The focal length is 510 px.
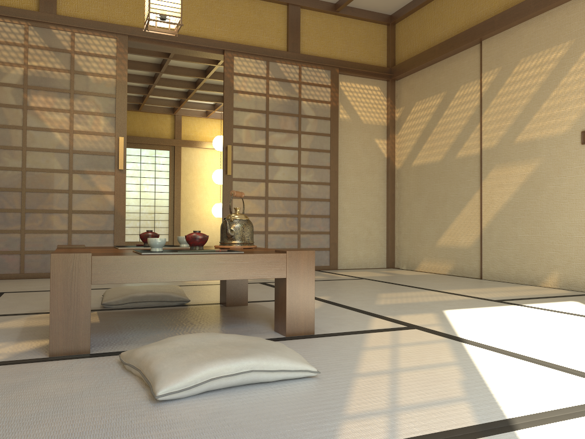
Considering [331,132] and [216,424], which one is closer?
[216,424]

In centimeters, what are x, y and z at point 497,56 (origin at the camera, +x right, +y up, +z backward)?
(186, 147, -458)

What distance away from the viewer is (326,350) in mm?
1842

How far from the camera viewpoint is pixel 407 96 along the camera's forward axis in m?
5.86

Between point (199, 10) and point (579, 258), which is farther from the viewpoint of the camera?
point (199, 10)

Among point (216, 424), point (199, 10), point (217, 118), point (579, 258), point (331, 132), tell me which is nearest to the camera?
point (216, 424)

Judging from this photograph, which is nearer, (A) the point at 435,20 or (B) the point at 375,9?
(A) the point at 435,20

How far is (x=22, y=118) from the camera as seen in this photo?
441 cm

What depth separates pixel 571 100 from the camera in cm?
390

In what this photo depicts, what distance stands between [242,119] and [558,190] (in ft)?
9.81

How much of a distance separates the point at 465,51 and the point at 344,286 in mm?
2751

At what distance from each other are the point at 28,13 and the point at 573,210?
484cm

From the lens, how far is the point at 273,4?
548 centimetres

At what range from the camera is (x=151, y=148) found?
10.7m

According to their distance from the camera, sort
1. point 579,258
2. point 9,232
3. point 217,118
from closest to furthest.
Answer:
point 579,258 < point 9,232 < point 217,118

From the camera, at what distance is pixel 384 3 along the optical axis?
5691 millimetres

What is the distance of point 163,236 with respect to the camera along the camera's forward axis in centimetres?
1079

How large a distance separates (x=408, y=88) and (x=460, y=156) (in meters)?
1.24

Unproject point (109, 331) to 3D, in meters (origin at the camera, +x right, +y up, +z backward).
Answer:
(-0.77, -0.47, -2.14)

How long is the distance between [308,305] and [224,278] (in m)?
0.38

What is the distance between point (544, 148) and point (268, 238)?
8.86 feet

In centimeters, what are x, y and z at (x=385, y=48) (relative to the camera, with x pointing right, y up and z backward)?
(112, 204, -606)

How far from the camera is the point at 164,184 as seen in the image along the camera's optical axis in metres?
10.8
